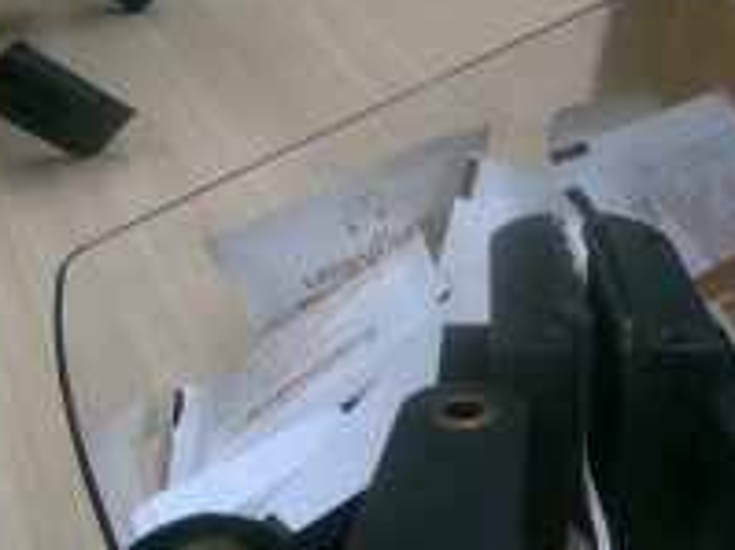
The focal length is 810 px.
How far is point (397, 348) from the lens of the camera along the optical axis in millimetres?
158

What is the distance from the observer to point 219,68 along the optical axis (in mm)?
311

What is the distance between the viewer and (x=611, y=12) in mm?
187

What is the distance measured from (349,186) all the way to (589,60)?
0.070m

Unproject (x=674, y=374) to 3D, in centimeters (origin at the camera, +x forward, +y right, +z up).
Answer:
(7.2, 2.8, -0.9)

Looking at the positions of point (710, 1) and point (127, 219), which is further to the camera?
point (127, 219)

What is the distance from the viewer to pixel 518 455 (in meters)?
0.064

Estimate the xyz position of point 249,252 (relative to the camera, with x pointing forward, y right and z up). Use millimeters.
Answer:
(177, -24, 5)

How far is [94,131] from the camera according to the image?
0.267m

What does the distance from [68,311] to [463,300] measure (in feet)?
0.244

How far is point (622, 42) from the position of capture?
0.195 m

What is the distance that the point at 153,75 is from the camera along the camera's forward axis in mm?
309

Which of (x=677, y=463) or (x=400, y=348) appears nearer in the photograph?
(x=677, y=463)

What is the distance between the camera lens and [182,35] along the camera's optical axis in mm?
327

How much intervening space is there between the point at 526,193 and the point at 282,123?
13.1 centimetres

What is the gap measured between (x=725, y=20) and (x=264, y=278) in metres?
0.127

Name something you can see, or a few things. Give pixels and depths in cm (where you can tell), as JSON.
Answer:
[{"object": "white sachet", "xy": [592, 193], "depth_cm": 17.7}, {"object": "clear tray", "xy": [112, 256]}]

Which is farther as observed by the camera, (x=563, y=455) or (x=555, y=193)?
(x=555, y=193)
